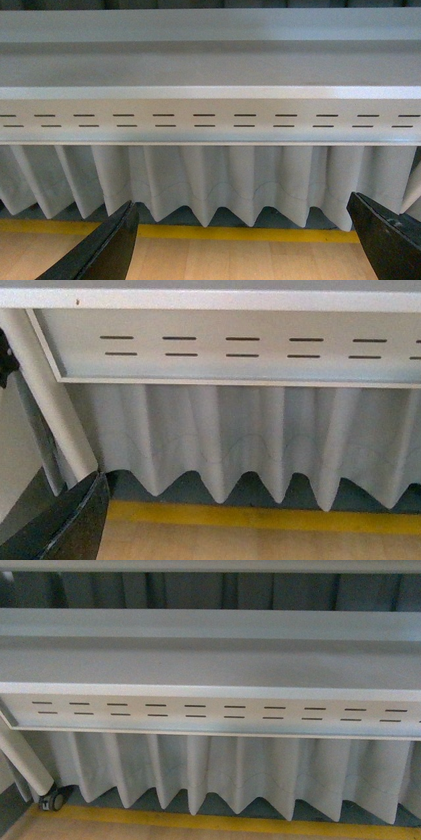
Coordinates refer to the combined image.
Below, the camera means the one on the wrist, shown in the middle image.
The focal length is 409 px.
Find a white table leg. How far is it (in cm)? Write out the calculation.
Location: (46, 395)
Endpoints: (33, 395), (59, 383)
Apparent size = √((59 - 33)² + (395 - 383)²) = 29 px
True size ≈ 3.9 cm
Distance from the camera = focal length · true size / apparent size = 409 · 3.9 / 29 = 55.0 cm
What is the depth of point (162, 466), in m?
0.79
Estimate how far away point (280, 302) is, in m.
0.33
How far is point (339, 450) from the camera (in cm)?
71.6
